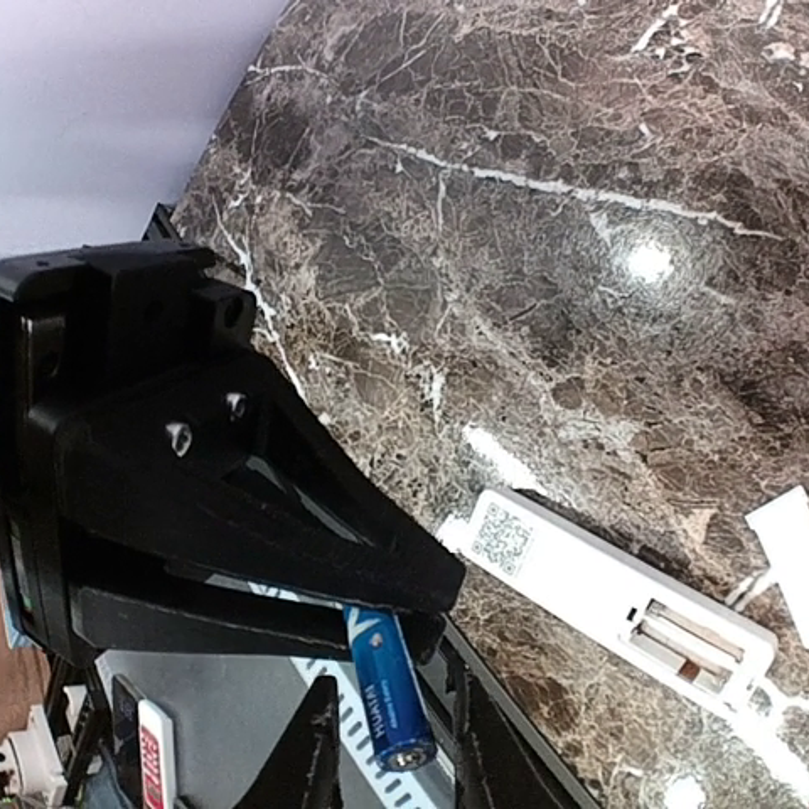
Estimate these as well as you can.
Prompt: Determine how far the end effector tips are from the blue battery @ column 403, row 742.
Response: 0.011 m

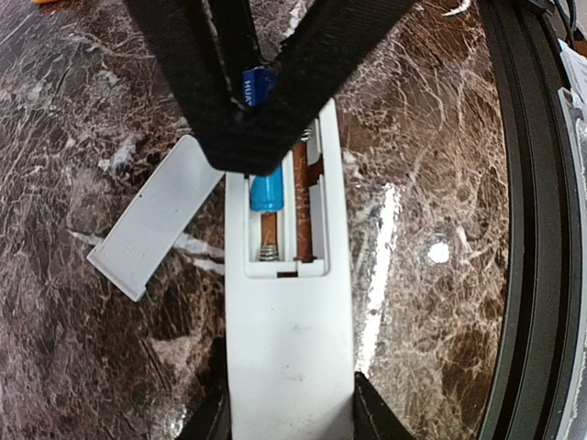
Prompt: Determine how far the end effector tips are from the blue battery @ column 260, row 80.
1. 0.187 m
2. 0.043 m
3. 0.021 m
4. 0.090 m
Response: 4

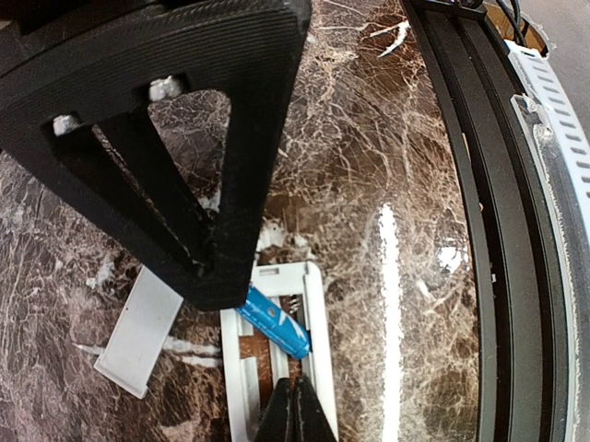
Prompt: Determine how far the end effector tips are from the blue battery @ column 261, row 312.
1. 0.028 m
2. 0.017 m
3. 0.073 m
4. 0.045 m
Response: 1

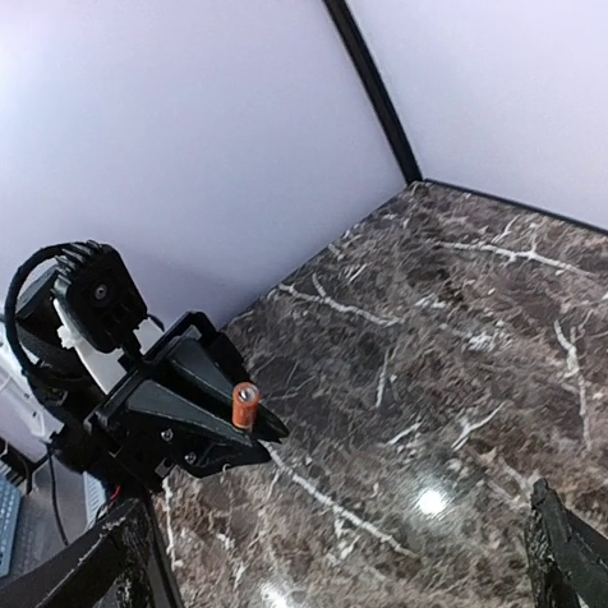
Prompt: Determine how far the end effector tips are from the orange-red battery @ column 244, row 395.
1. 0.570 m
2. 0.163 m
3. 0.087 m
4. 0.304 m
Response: 3

